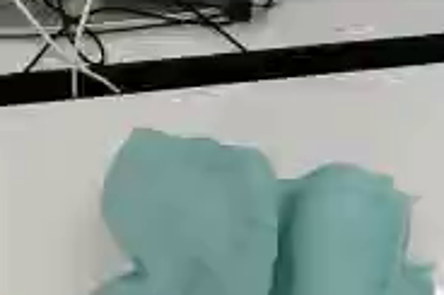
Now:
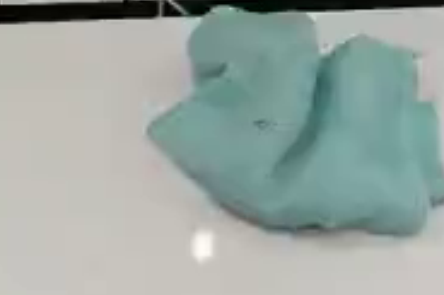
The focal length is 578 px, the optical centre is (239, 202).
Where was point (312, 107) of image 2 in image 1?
out of view
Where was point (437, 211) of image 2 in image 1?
out of view
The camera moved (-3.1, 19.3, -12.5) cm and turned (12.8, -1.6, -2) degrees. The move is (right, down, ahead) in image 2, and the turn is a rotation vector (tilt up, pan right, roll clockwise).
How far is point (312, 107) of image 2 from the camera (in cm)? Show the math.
Same point in image 1: out of view, so can't triangulate
Depth by eye ≈ 41.0 cm
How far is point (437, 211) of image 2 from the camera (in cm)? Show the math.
Same point in image 1: out of view, so can't triangulate
Depth by eye ≈ 36.5 cm
